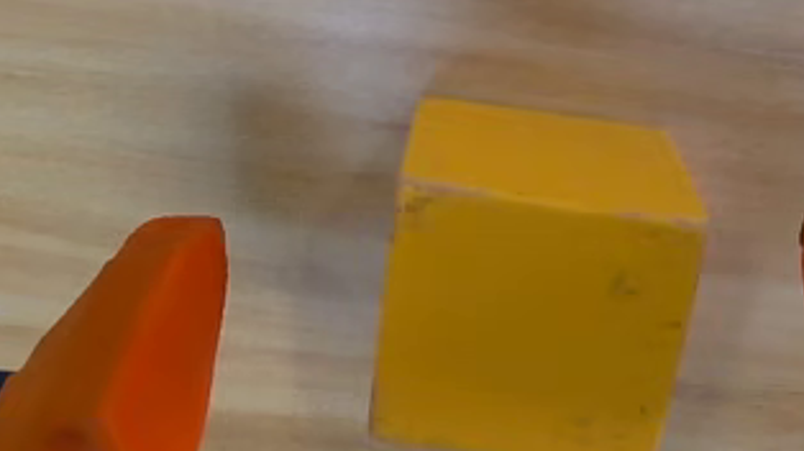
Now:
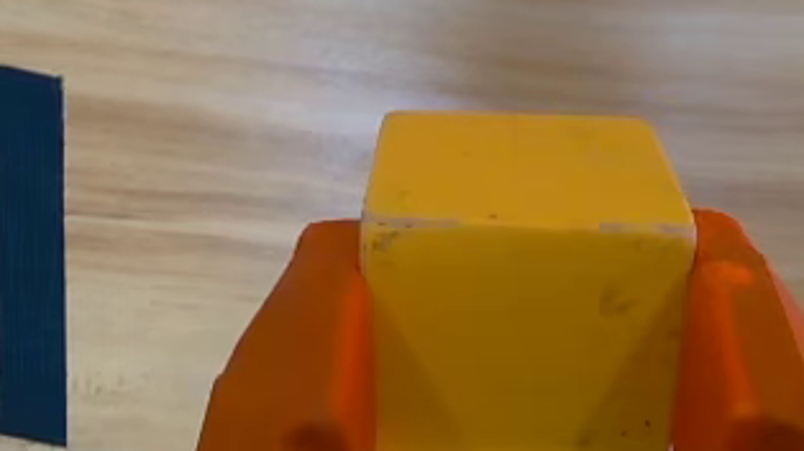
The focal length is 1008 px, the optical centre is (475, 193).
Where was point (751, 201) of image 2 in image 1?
out of view
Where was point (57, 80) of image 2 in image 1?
hidden
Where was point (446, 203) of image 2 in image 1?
moved
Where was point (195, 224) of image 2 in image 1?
out of view
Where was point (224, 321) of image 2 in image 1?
out of view
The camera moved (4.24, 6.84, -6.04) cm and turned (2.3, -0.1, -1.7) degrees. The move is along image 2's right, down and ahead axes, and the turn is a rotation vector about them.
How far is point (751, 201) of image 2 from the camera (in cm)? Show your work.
Match in image 1: out of view, so can't triangulate
Depth by eye ≈ 24.4 cm
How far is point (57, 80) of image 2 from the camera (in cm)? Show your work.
Match in image 1: hidden, so can't triangulate
Depth by eye ≈ 24.1 cm
